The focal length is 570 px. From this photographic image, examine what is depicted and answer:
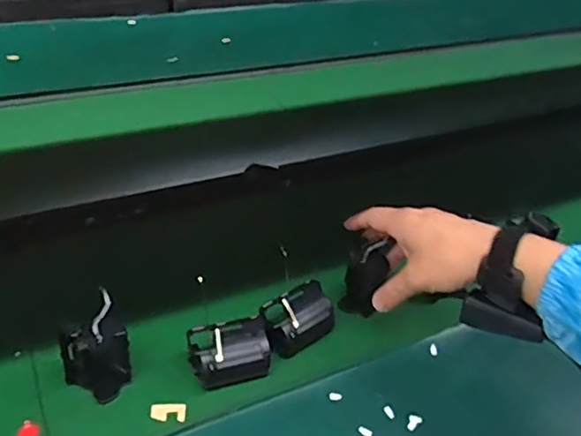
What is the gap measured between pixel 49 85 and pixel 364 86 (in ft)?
2.002

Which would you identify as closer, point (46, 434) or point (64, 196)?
point (46, 434)

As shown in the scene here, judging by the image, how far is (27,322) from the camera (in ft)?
2.406

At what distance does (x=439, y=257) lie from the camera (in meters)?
0.480

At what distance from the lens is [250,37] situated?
3.900ft

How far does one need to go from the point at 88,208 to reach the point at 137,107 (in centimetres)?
30.0

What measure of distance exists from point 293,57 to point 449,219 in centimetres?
79.0

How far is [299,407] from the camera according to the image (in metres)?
0.498

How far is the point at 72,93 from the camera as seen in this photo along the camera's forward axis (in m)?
0.943

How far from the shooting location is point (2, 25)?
113.6 cm

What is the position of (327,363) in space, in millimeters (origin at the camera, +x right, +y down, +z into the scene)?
(34, 136, 537)

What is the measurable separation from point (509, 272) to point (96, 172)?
649 millimetres

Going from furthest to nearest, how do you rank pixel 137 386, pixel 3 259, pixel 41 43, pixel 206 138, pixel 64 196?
pixel 41 43 → pixel 206 138 → pixel 64 196 → pixel 3 259 → pixel 137 386

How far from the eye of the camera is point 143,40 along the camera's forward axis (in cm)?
115.3

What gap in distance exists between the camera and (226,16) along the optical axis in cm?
117.4

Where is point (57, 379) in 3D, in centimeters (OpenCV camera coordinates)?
(-20.7, 14.4, 50.9)

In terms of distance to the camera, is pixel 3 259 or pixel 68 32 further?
pixel 68 32

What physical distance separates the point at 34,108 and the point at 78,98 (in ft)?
0.226

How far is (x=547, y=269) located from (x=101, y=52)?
96.9 centimetres

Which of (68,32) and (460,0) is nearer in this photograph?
(68,32)

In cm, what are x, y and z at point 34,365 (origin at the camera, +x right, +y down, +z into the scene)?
(-23.2, 13.4, 52.0)

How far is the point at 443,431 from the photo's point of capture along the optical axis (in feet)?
1.610

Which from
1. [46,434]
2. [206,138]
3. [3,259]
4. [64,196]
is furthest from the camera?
[206,138]
